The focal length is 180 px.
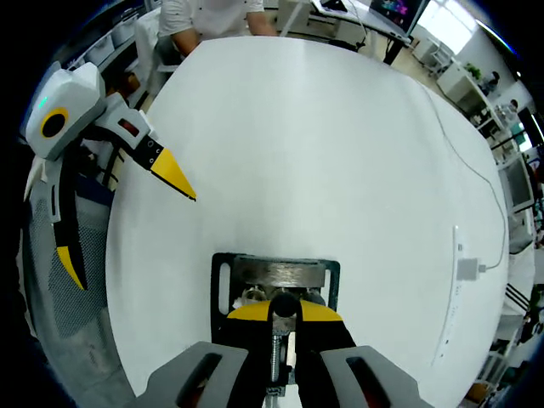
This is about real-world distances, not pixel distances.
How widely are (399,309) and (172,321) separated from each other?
0.960 ft

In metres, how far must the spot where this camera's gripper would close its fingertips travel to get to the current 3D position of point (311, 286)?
0.026

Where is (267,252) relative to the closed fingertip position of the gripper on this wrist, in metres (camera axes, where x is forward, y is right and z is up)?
(0.060, -0.018, 0.024)

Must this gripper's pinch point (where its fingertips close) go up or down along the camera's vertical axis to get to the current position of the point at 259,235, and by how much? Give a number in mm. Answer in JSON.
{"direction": "up", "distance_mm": 42}

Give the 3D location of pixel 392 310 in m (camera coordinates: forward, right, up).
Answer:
(0.183, 0.148, -0.126)

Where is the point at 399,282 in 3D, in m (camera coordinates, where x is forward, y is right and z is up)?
(0.191, 0.157, -0.088)

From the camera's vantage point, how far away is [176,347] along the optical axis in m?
0.151

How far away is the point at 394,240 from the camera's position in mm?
202

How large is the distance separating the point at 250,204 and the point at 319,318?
0.463 ft

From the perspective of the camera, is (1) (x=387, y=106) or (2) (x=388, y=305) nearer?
(2) (x=388, y=305)

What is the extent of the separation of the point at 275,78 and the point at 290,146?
14.9 cm

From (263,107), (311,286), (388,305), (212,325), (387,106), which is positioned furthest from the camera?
(387,106)

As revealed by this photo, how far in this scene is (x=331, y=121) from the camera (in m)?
0.228

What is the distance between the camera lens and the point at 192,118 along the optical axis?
21.2 cm

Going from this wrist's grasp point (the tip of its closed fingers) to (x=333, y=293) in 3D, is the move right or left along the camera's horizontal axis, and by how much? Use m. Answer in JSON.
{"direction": "right", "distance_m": 0.053}

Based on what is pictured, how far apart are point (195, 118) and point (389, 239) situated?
12.40 inches

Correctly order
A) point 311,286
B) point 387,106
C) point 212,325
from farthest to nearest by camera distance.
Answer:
point 387,106
point 212,325
point 311,286

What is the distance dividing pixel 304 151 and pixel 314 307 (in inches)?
7.02

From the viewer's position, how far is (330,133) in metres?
0.223

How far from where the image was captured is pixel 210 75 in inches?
9.21

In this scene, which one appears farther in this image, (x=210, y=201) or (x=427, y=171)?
(x=427, y=171)

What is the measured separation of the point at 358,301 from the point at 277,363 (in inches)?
4.55

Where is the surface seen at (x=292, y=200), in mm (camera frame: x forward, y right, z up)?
(199, 13, 18)

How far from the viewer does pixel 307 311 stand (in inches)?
3.52

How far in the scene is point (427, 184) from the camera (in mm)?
226

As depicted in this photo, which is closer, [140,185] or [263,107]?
[140,185]

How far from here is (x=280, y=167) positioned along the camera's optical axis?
0.206m
